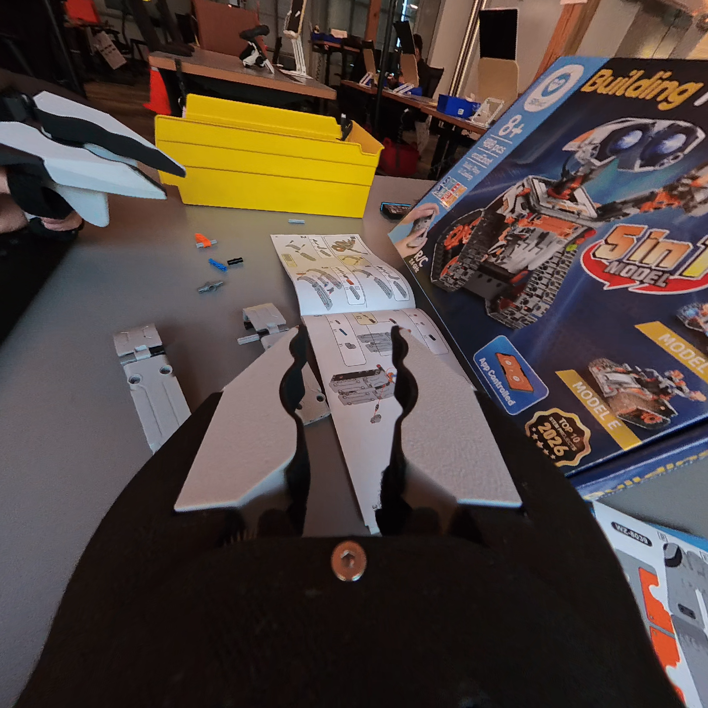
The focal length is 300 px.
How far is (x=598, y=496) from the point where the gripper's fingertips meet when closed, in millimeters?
166

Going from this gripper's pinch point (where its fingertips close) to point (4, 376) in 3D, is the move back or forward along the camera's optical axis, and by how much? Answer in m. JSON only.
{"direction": "forward", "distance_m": 0.038}

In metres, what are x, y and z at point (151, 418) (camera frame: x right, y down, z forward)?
(-0.114, 0.037, 0.168)

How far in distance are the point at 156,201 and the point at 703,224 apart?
54.3 cm

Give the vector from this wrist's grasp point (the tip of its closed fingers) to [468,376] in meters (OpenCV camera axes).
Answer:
(0.100, 0.033, 0.101)

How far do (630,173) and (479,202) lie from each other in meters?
0.108

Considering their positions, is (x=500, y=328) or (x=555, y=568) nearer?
(x=555, y=568)

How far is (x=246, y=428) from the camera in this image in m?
0.080

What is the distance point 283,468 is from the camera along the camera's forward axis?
69 millimetres

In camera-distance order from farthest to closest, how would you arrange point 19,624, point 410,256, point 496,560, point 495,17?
1. point 495,17
2. point 410,256
3. point 19,624
4. point 496,560

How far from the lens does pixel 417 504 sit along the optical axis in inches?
2.84

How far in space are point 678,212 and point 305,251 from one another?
12.62 inches

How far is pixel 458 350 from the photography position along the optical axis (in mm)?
273

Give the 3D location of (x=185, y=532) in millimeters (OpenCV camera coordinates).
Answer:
(-33, 35, 58)

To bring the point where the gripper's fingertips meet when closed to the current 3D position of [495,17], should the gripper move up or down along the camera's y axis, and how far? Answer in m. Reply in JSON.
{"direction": "up", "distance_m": 1.928}

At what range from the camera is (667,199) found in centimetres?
16.9

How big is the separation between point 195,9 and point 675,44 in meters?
6.998

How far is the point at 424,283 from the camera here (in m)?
0.287

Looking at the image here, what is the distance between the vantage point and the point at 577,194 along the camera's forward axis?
21.0 cm

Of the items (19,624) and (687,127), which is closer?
(19,624)

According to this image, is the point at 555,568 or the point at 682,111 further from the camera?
the point at 682,111

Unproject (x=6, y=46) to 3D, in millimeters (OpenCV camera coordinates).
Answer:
(-2324, -2060, 1989)

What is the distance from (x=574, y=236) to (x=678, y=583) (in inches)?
8.16

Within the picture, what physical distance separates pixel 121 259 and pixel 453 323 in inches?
13.01

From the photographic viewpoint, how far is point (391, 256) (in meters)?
0.405

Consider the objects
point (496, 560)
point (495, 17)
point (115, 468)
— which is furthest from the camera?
point (495, 17)

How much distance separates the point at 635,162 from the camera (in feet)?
0.624
